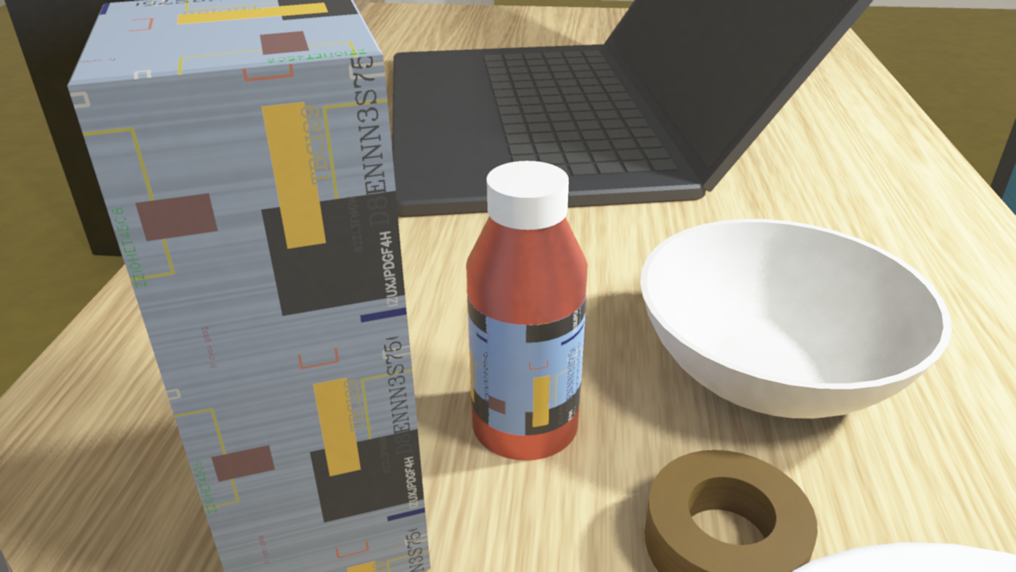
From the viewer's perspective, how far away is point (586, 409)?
14.53 inches

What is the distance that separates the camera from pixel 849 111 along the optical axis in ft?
2.197

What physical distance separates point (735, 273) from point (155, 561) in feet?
0.995

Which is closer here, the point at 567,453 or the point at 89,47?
the point at 89,47

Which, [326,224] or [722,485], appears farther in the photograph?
[722,485]

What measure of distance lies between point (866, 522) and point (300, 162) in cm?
25.7

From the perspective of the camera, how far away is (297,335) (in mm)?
224

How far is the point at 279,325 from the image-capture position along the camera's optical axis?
0.221 meters

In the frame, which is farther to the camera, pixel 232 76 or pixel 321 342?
pixel 321 342

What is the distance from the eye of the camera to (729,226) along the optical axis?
1.378 ft

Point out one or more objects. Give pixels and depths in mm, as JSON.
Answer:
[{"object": "box", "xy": [266, 268], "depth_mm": 210}, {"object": "bowl", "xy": [792, 316], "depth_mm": 416}]

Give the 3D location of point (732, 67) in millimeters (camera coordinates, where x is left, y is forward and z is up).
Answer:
(-158, 561, 154)

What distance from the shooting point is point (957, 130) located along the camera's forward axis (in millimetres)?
2911

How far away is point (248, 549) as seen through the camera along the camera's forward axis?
263mm

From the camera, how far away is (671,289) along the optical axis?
1.328 ft

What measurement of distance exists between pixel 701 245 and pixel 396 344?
0.229 metres

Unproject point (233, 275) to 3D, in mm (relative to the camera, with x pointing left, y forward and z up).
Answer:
(72, 208, 3)

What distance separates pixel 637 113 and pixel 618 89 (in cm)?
5.5
